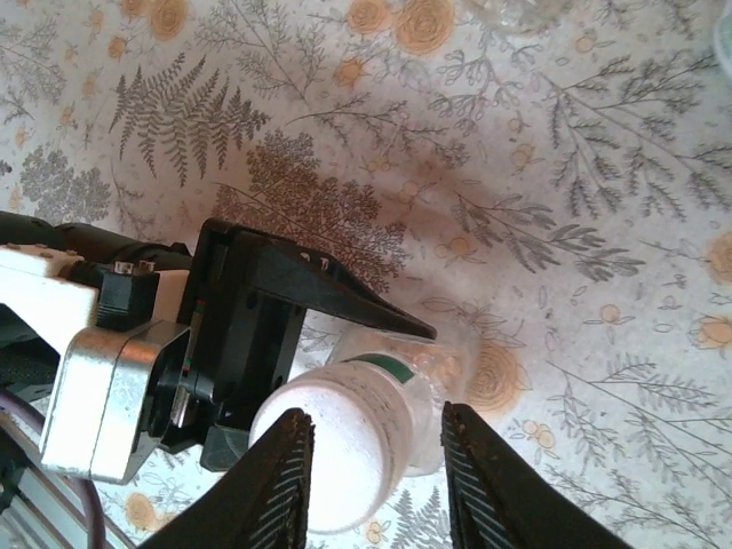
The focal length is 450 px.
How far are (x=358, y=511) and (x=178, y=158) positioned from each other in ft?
1.035

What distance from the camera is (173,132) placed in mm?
347

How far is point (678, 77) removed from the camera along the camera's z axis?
22.8 centimetres

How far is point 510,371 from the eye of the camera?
0.833 feet

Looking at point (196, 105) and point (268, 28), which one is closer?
point (268, 28)

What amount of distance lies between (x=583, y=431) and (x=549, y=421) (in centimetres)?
1.8

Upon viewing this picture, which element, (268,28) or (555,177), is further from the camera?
(268,28)

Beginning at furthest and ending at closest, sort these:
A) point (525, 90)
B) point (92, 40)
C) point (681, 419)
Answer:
point (92, 40) > point (525, 90) > point (681, 419)

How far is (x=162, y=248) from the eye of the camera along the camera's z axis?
0.228 metres

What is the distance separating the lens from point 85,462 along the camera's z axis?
121 millimetres

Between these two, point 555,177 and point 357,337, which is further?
point 555,177

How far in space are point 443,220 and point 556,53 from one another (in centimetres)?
11.2

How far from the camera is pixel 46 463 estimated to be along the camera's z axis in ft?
0.396

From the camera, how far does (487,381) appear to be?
258 mm

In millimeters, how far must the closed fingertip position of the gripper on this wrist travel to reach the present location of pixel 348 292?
86

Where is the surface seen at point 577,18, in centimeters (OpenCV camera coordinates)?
(11.7, -14.5, 24.6)

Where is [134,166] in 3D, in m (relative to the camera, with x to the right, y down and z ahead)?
(-0.191, -0.092, 0.361)

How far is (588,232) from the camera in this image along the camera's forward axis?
24.1cm

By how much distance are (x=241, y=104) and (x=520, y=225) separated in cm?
21.6

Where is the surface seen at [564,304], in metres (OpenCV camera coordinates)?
(0.108, 0.014, 0.245)

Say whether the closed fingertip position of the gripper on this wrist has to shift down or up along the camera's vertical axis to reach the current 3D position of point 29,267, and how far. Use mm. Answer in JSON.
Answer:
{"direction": "up", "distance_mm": 35}

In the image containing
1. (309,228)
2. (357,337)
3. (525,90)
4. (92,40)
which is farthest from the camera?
(92,40)

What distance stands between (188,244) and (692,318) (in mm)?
326

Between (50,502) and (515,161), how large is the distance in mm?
460

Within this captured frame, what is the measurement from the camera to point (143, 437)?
0.423 feet

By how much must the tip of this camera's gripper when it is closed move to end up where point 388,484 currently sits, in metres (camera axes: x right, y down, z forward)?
(0.003, 0.018, 0.011)

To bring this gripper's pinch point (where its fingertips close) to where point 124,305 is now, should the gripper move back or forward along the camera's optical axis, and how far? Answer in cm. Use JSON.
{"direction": "forward", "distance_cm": 3.2}
